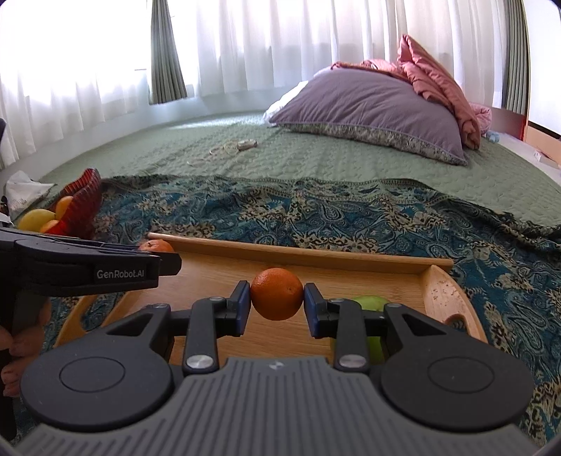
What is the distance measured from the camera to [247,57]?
1330mm

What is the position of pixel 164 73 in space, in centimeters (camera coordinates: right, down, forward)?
(-68.8, -91.7, 129.9)

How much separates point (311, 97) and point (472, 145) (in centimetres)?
59.4

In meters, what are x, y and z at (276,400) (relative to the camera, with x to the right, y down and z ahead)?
(0.000, 0.036, 0.045)

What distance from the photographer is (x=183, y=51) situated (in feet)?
4.366

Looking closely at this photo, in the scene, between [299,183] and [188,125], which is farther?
[188,125]

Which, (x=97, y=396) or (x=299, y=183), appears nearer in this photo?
(x=97, y=396)

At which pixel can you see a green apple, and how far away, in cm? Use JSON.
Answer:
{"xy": [372, 301], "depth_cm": 16.8}

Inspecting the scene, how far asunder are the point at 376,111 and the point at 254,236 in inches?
23.63

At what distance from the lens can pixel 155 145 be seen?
96.8 cm

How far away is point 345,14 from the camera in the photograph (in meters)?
1.051

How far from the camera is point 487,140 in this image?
0.829 meters

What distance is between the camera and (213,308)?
0.089 m

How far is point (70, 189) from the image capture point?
1.384 ft

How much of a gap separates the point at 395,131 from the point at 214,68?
126.2 cm

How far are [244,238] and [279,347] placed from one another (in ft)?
0.572

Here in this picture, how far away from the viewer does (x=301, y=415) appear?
0.132 feet

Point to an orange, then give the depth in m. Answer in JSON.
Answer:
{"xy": [277, 291], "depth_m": 0.132}
